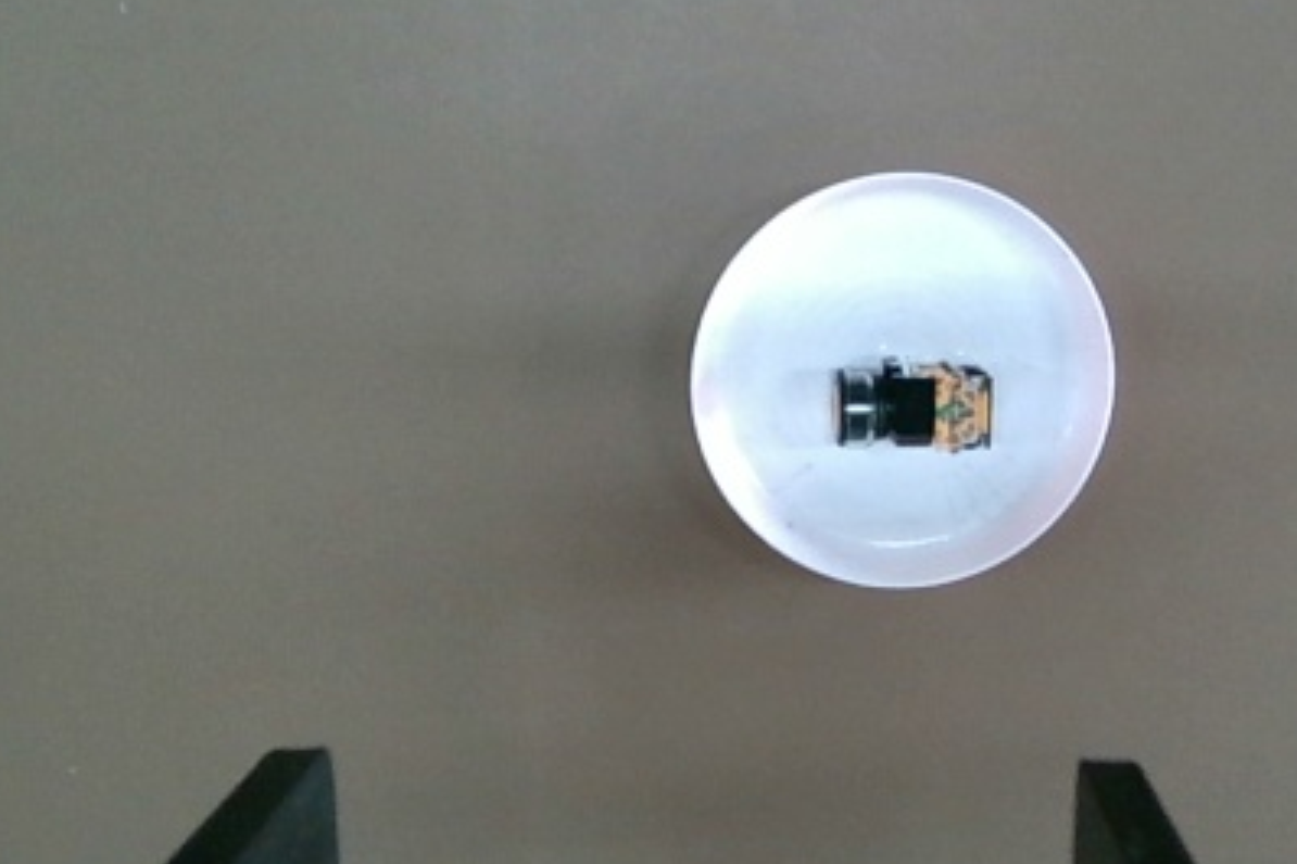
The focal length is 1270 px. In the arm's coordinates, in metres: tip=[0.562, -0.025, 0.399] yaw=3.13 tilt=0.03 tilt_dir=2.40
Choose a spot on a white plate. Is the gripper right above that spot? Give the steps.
White plate: pixel (910, 268)
Going straight down, the gripper lands at: (743, 343)
Offset right in the picture: about 0.075 m
Offset up in the picture: about 0.031 m
Picture right, in the arm's axes = (cos(yaw), sin(yaw)) = (cos(3.13), sin(3.13)) = (-1.000, 0.012)
Picture up, in the arm's axes = (-sin(yaw), cos(yaw)) = (-0.012, -1.000)
Move = offset right * picture right + offset up * picture up = 0.075 * (-1.000, 0.012) + 0.031 * (-0.012, -1.000) = (-0.075, -0.030) m
Target = tip + move = (0.562, -0.025) + (-0.075, -0.030) = (0.487, -0.055) m
Length of the move = sqrt((-0.075)^2 + (-0.030)^2) = 0.081 m
Lined up (within 0.02 m)? 0.081 >= 0.02, so no
